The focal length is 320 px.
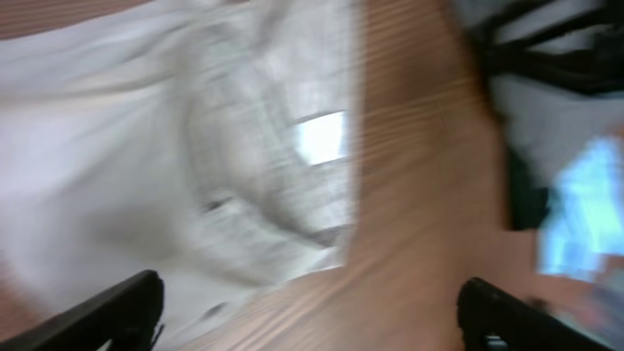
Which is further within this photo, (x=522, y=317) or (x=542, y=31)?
(x=542, y=31)

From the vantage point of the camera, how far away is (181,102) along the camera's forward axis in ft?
0.940

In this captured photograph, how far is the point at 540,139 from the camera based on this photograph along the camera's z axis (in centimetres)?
44.7

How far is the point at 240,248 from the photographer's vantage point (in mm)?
317

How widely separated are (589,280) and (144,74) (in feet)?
2.472

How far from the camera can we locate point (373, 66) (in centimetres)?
36.1

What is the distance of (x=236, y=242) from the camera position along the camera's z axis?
12.39 inches

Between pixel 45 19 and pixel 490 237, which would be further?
pixel 490 237

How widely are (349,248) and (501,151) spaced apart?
0.272 meters

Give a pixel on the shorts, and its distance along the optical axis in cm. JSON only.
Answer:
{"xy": [146, 146], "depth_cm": 27.8}

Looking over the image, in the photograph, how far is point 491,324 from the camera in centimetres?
7.9

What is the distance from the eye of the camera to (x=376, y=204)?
37.6 centimetres

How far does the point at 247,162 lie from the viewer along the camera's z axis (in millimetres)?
313

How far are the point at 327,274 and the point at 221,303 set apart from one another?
11.6cm

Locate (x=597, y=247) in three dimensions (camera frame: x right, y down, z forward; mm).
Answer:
(496, 124, 548)

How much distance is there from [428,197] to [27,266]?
16.11 inches

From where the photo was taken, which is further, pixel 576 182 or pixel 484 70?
pixel 576 182

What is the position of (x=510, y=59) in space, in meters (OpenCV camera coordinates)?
(0.160, -0.095, 0.255)
